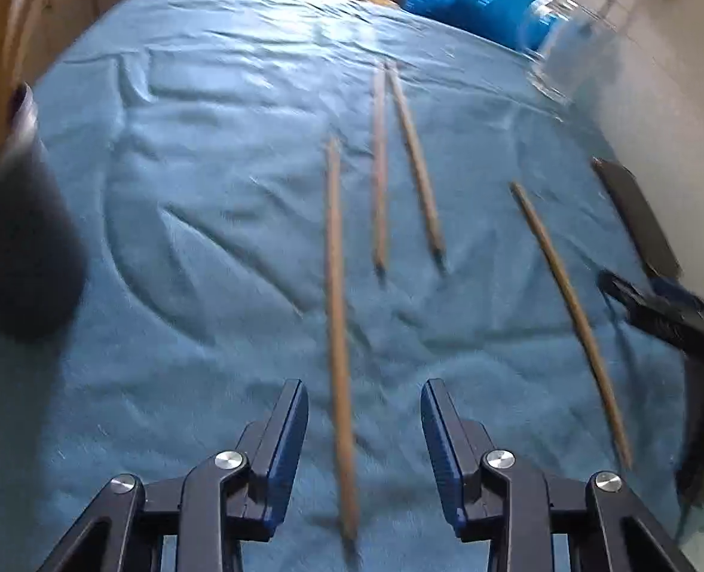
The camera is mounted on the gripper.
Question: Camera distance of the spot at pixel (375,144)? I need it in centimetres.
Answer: about 25.8 centimetres

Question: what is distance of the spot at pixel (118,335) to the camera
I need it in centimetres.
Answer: about 15.0 centimetres

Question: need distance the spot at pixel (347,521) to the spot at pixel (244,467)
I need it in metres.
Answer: about 0.092 metres

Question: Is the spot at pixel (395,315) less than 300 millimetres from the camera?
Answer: yes

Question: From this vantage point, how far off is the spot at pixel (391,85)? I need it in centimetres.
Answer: about 31.0 centimetres

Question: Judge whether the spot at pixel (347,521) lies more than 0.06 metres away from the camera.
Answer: yes

